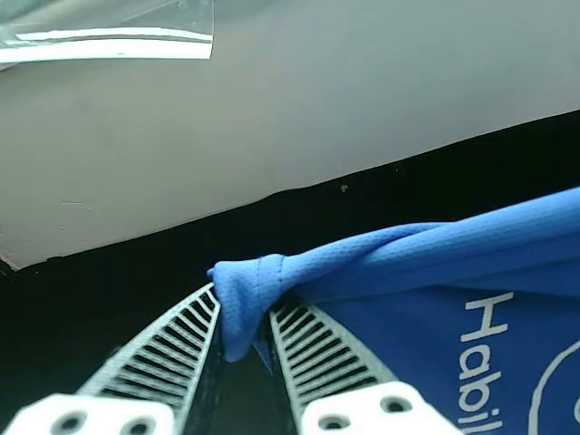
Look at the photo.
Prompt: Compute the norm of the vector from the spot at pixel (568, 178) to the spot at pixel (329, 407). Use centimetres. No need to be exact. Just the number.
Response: 44

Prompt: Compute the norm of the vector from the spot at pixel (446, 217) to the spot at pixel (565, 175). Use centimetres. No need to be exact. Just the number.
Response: 12

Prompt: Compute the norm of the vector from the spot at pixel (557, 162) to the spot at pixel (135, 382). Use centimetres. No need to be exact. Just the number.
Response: 47

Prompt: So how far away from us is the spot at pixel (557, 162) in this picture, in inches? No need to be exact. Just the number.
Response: 17

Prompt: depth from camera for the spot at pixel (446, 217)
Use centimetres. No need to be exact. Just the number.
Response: 43

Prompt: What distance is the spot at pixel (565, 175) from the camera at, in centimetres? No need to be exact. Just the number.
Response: 42

